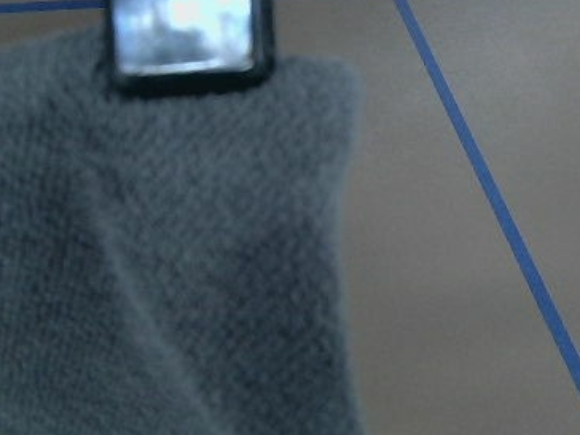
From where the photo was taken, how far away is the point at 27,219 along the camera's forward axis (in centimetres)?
13.0

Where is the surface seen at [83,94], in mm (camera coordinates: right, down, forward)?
(-32, -19, 117)

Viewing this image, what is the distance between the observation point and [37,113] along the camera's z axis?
0.120m

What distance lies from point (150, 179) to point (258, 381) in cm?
3.9

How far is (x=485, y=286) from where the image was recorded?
0.431 metres

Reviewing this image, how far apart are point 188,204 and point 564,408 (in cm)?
33.7

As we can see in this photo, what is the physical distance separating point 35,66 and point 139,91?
2.1 centimetres

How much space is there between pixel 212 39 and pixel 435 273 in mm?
343

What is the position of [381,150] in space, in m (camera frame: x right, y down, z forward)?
(0.060, -0.044, 0.485)

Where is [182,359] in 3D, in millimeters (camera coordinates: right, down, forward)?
(-19, 25, 130)

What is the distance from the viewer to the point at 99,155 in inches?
4.66

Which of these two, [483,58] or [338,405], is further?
[483,58]

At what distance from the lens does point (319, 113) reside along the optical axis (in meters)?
0.114

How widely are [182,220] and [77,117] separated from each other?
2.3 centimetres

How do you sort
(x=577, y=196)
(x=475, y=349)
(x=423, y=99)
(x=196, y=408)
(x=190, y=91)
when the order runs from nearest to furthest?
(x=190, y=91) < (x=196, y=408) < (x=475, y=349) < (x=577, y=196) < (x=423, y=99)

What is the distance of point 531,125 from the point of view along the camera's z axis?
514 millimetres

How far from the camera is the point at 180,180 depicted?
0.377 ft

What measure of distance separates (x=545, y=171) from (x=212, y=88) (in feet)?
1.380

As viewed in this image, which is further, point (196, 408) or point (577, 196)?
point (577, 196)

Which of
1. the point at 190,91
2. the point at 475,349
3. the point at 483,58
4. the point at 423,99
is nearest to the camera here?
the point at 190,91

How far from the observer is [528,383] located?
1.302 ft

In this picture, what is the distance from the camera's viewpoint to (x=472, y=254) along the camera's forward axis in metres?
0.444
